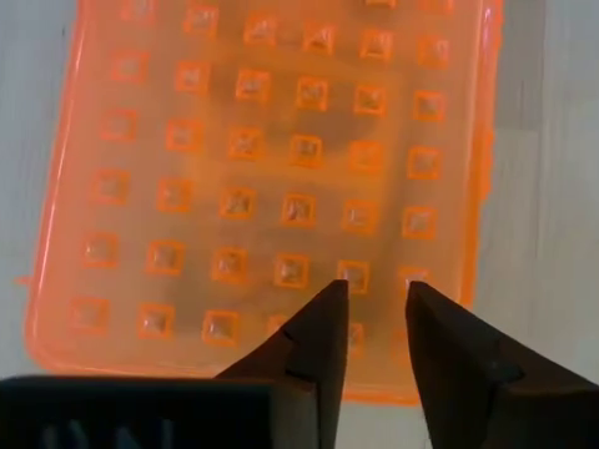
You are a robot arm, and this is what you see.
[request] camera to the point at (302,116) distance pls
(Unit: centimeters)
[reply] 14.5 centimeters, roughly.
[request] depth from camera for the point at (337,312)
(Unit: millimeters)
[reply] Estimated at 84 millimeters.
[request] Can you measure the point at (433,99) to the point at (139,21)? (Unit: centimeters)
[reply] Around 10.9 centimeters.
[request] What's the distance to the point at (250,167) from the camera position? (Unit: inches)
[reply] Around 5.7 inches.
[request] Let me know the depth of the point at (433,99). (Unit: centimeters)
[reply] It's roughly 14.7 centimeters from the lens.
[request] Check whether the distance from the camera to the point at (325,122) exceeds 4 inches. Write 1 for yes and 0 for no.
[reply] 1
